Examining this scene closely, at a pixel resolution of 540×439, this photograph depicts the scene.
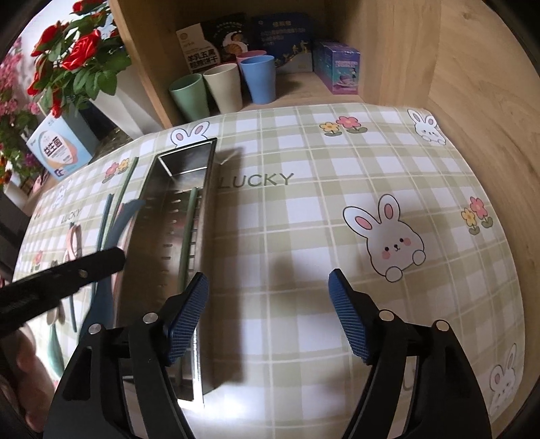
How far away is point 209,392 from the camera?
0.13 meters

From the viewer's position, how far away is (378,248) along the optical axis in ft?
0.60

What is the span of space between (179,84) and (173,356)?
1.492 feet

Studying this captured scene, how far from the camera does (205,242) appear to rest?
182mm

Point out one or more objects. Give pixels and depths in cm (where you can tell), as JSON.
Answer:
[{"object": "carton", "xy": [58, 150]}, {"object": "tray", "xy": [158, 216], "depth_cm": 24.1}]

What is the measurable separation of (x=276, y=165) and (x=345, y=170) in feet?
0.29

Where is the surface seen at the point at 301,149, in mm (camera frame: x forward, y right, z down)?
(270, 48, -102)

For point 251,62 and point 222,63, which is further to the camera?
point 222,63

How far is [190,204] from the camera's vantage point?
0.25 m

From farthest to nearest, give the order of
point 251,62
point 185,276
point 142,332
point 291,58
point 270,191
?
point 291,58
point 251,62
point 270,191
point 185,276
point 142,332

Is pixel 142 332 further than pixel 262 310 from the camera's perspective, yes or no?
No

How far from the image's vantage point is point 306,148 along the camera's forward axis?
27.0 cm

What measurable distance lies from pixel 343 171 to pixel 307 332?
18.8 cm

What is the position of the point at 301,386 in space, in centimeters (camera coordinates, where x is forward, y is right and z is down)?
(13.0, 2.9, 13.2)

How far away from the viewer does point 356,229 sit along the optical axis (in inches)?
7.77

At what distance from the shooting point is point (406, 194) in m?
0.21

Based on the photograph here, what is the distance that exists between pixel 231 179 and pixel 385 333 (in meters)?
0.24

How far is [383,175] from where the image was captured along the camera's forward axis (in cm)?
23.0
